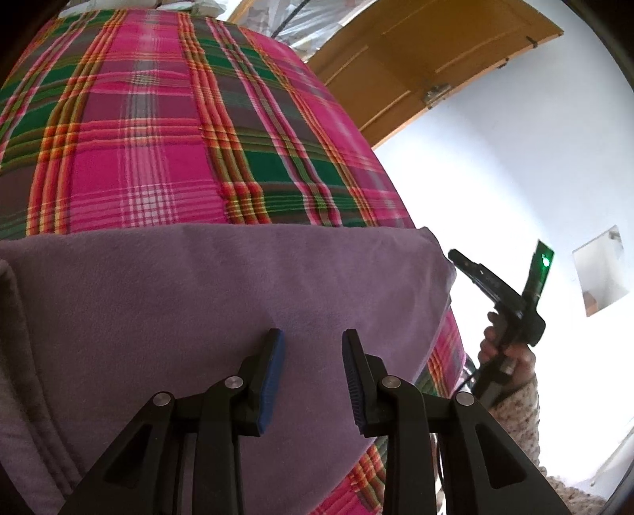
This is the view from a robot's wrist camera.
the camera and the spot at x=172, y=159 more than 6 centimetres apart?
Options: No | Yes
Yes
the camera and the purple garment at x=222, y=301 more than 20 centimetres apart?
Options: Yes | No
No
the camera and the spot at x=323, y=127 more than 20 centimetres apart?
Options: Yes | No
Yes
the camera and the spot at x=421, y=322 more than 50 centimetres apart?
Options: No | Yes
No
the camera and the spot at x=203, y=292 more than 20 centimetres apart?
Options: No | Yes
No
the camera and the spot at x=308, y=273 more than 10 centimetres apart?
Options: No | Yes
Yes
